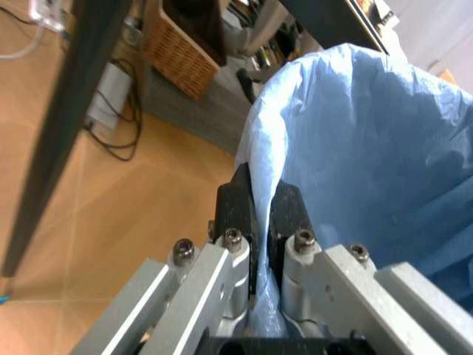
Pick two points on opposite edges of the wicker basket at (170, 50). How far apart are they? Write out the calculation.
Actual size ≈ 18.4 cm
Edge pixels: (154, 65), (189, 35)
Size in the image = √((189 − 154)² + (65 − 35)²) = 46 px
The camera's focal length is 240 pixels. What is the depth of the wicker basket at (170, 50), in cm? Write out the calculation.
Distance from the camera = focal length × actual size / size in the image = 240 × 18.4 / 46 = 96.0 cm
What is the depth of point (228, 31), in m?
1.223
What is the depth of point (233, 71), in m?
1.503
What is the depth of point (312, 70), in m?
0.146
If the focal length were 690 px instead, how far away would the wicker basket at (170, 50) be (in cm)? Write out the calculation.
Distance from the camera = focal length × actual size / size in the image = 690 × 18.4 / 46 = 276.0 cm
